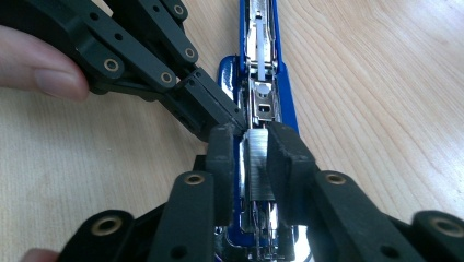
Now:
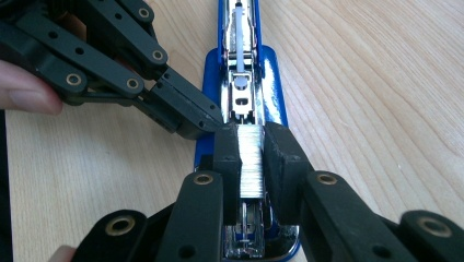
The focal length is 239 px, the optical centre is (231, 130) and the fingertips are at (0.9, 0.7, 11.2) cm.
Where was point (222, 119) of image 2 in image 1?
[244, 123]
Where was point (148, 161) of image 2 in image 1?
[155, 161]
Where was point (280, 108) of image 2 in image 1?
[293, 119]
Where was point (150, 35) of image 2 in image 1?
[183, 32]
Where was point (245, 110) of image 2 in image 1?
[267, 117]
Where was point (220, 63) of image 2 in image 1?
[242, 70]
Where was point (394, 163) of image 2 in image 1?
[390, 178]
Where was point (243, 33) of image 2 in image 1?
[264, 44]
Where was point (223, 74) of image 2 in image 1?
[239, 82]
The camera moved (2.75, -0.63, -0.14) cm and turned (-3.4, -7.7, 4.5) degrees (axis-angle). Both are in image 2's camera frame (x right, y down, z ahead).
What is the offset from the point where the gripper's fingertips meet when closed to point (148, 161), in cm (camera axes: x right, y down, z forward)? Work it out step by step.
Same point in image 1: (155, 161)
Lens distortion: small
With the camera's turn undone = (155, 161) rotated by (3.4, 7.7, -4.5) degrees = (191, 150)
Shift in x = 191 - 148 = 43 px
Pixels from centre = 191 - 231 = -40 px
Depth = (focal length * move right - pixels from centre * move ahead) / shift = (239 * 2.75 - (-40) * (-0.14)) / 43 = (657.25 - 5.6) / 43 = 651.65 / 43 = 15.2 cm
Right of the camera = (x - centre x) * depth / focal length = (148 - 231) * 15.2 / 239 = -5.3 cm
Down from the camera = (y - centre y) * depth / focal length = (161 - 130) * 15.2 / 239 = 2.0 cm
Offset = (right, down, depth) - fingertips = (-5.3, 2.0, 15.2) - (0.9, 0.7, 11.2) = (-6.2, 1.3, 4.0) cm
Between the fingers? no
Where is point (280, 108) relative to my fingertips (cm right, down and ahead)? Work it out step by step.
Same point in image 1: (293, 119)
Lens distortion: small
With the camera's turn undone = (293, 119) rotated by (3.4, 7.7, -4.5) degrees = (327, 97)
Shift in x = 327 - 280 = 47 px
Pixels from centre = 327 - 231 = 96 px
Depth = (focal length * move right - pixels from centre * move ahead) / shift = (239 * 2.75 - 96 * (-0.14)) / 47 = (657.25 - (-13.44)) / 47 = 670.69 / 47 = 14.3 cm
Right of the camera = (x - centre x) * depth / focal length = (280 - 231) * 14.3 / 239 = 2.9 cm
Down from the camera = (y - centre y) * depth / focal length = (108 - 130) * 14.3 / 239 = -1.3 cm
Offset = (right, down, depth) - fingertips = (2.9, -1.3, 14.3) - (0.9, 0.7, 11.2) = (2.0, -2.0, 3.1) cm
Between the fingers? no
